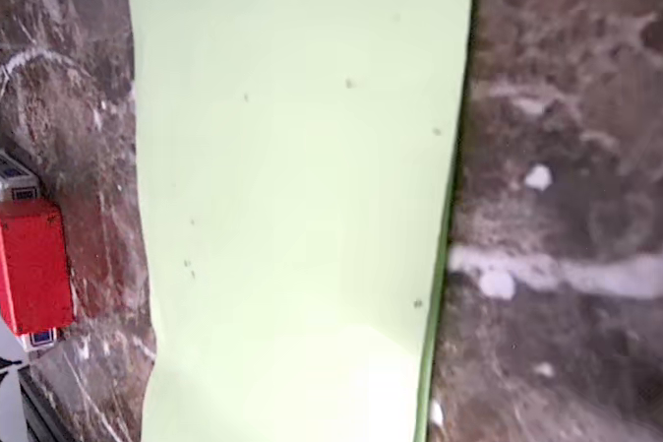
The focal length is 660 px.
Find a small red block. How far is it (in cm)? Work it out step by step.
Position in the image: (23, 221)
Edge pixels: (20, 200), (38, 331)
Apparent size = √((38 - 20)² + (331 - 200)²) = 132 px
Physical size ≈ 6.2 cm
Depth = focal length × physical size / apparent size = 660 × 6.2 / 132 = 31.0 cm
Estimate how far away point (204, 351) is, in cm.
22.1
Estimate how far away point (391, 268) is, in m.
0.143
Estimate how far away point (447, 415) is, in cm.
14.2
